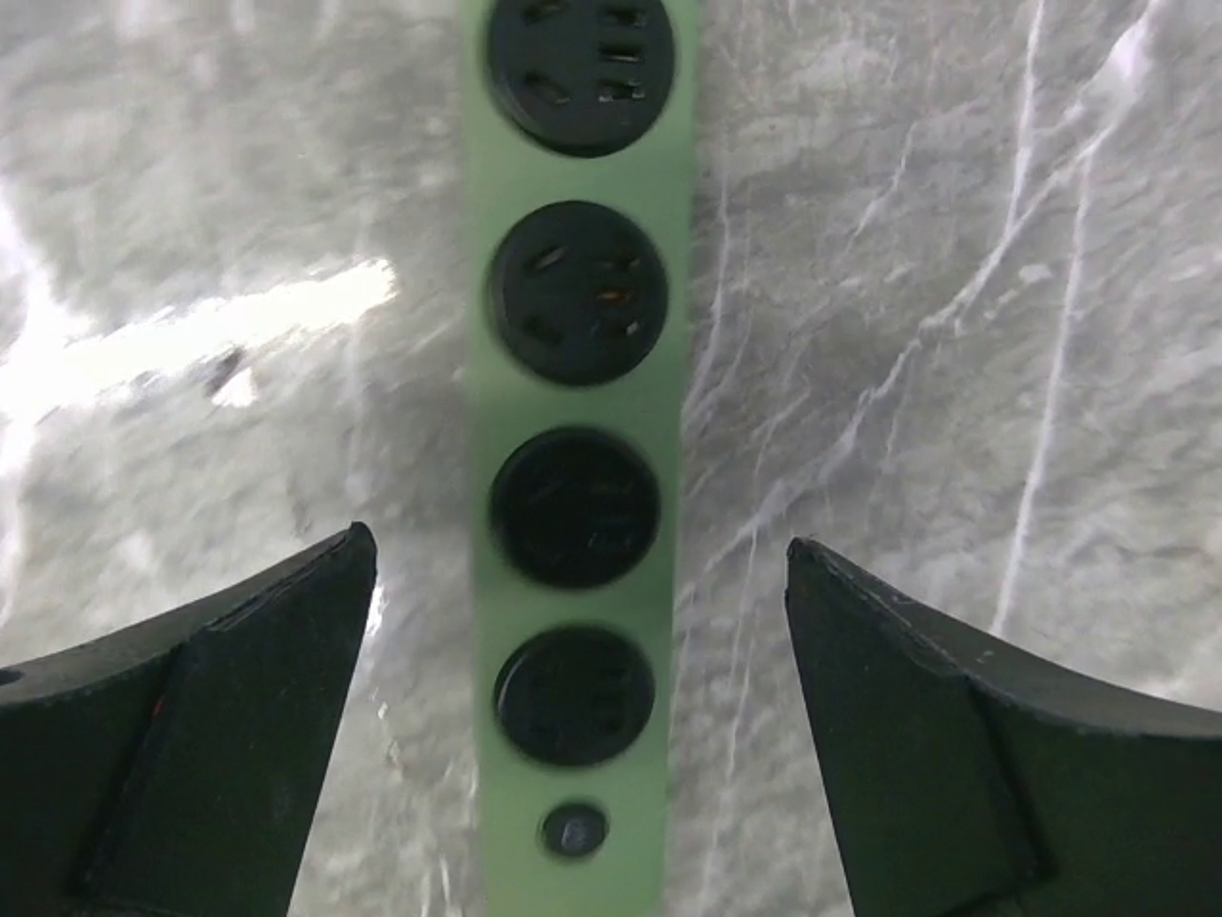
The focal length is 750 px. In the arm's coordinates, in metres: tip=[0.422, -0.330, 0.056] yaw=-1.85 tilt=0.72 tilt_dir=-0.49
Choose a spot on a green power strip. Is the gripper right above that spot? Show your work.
Green power strip: at (669, 411)
Going straight down, the gripper lands at: (572, 538)
Error right in the image: about 0.020 m
Error up in the image: about 0.027 m
Image right, in the arm's axes = (cos(yaw), sin(yaw)) = (cos(-1.85), sin(-1.85)) = (-0.276, -0.961)
Image up, in the arm's axes = (-sin(yaw), cos(yaw)) = (0.961, -0.276)
Move = error right * image right + error up * image up = 0.020 * (-0.276, -0.961) + 0.027 * (0.961, -0.276) = (0.020, -0.027) m
Target = tip + move = (0.422, -0.330) + (0.020, -0.027) = (0.442, -0.357) m
Distance to move = sqrt(0.020^2 + (-0.027)^2) = 0.034 m
Lined up (within 0.02 m)? 0.034 >= 0.02, so no
